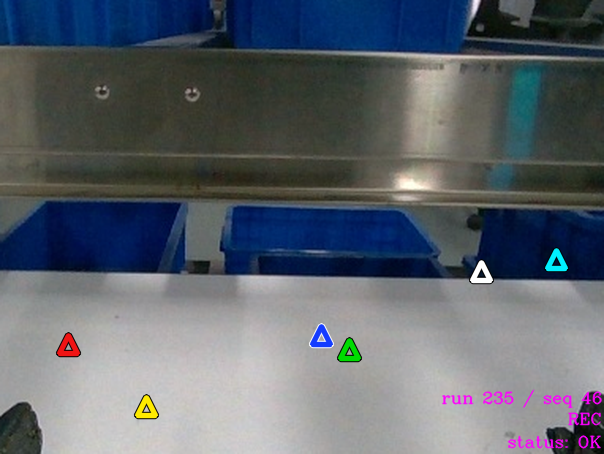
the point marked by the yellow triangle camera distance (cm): 37.4
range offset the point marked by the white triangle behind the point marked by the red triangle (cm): 64.9
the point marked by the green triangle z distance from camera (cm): 43.9
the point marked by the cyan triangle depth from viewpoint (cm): 86.7
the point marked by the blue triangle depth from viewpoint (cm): 45.0
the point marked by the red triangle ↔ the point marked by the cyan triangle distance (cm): 66.4
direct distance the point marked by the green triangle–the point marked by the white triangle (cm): 68.1
